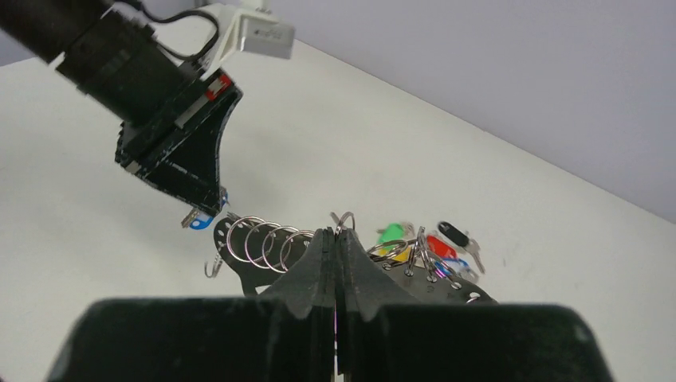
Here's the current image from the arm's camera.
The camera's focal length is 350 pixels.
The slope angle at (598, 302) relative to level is 0°.
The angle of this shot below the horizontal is 47°.
